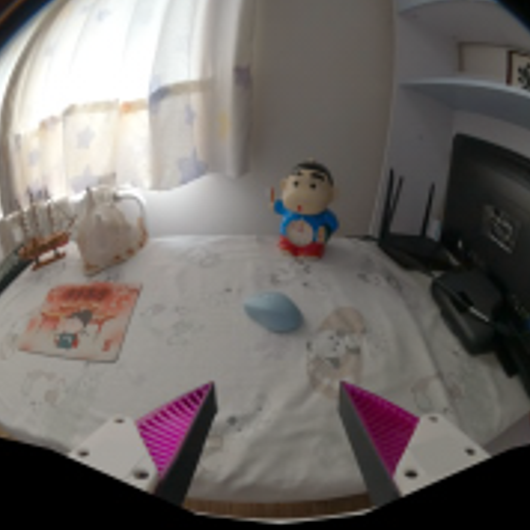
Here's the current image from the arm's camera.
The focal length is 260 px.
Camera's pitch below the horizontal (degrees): 32
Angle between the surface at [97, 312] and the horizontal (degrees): 2
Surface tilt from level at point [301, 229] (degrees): 90
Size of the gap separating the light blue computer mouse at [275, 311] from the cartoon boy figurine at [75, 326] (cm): 29
